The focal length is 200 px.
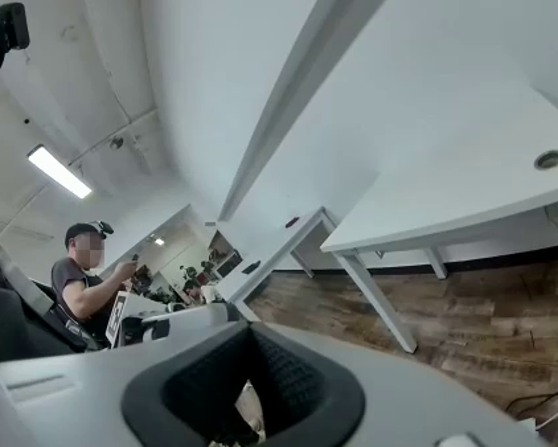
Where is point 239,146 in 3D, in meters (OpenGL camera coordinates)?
(-0.300, 0.618, -1.498)

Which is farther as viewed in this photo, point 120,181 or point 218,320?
point 120,181

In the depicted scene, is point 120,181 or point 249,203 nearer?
point 249,203

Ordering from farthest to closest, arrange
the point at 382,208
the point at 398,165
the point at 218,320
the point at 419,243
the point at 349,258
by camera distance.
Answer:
1. the point at 398,165
2. the point at 349,258
3. the point at 382,208
4. the point at 419,243
5. the point at 218,320

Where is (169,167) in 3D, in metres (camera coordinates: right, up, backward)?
(-2.151, 1.142, -3.515)

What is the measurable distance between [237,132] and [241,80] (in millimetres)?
434

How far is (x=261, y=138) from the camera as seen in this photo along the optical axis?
1443mm

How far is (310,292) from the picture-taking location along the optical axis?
82.87 inches

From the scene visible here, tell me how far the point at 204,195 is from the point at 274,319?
7.233 feet

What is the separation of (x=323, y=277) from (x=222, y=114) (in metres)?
1.902

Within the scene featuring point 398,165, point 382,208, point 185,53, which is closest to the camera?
point 382,208

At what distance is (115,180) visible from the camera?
2753 mm

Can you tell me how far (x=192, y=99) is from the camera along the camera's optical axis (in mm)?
1499

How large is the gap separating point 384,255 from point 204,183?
2434 mm

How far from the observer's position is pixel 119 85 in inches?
58.28

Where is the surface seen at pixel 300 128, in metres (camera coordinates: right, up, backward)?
(0.146, 0.593, -1.192)

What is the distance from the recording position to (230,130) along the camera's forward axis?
144.1cm

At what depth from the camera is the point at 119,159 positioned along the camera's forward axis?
8.038 ft

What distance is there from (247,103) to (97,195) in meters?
3.357

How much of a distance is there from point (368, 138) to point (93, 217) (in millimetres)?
4274

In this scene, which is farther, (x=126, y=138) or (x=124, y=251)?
(x=124, y=251)

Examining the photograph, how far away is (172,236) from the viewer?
13.824 feet

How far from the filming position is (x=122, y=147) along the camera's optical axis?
7.549 ft
